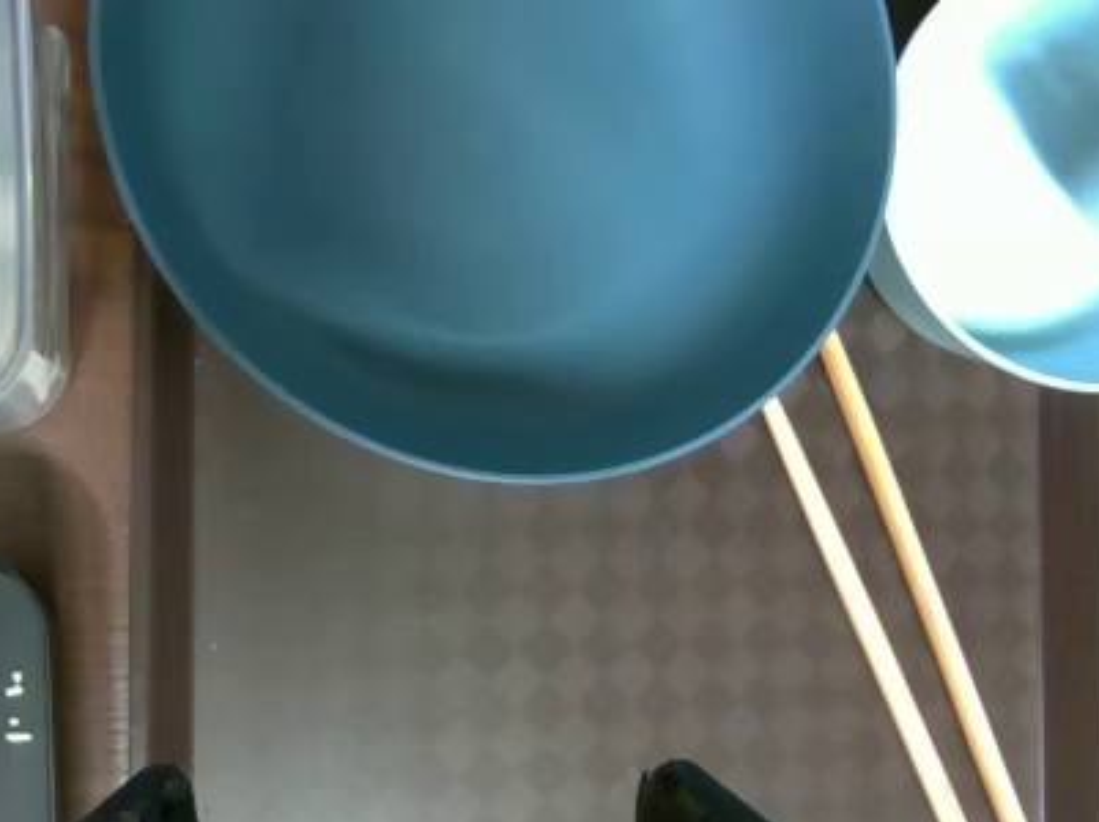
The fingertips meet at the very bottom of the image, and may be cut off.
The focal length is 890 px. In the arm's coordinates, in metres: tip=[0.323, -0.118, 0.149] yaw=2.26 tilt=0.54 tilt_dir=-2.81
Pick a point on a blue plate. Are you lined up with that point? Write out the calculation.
Blue plate: pixel (508, 209)
Going straight down, the gripper lands at: (301, 643)
Error right in the picture ≈ 0.057 m
Error up in the picture ≈ 0.126 m
Picture right, in the arm's axes = (cos(yaw), sin(yaw)) = (cos(2.26), sin(2.26)) = (-0.636, 0.772)
Picture up, in the arm's axes = (-sin(yaw), cos(yaw)) = (-0.772, -0.636)
Move = error right * picture right + error up * picture up = 0.057 * (-0.636, 0.772) + 0.126 * (-0.772, -0.636) = (-0.134, -0.036) m
Target = tip + move = (0.323, -0.118) + (-0.134, -0.036) = (0.189, -0.154) m
Distance to move = sqrt((-0.134)^2 + (-0.036)^2) = 0.139 m
Lined up (within 0.02 m)? 0.139 >= 0.02, so no
